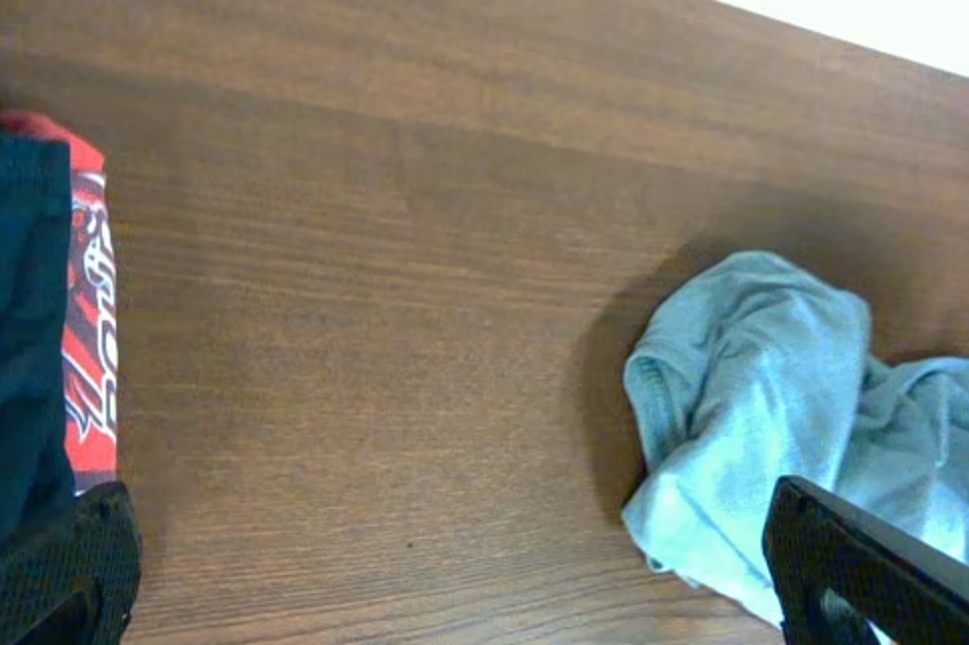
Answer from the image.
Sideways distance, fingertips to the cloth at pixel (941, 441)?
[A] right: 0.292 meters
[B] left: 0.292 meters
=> A
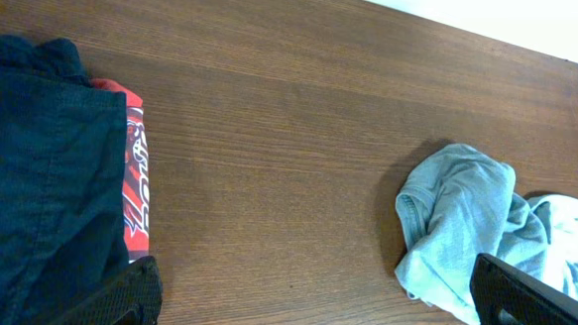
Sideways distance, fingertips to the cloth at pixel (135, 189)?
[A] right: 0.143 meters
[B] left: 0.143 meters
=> B
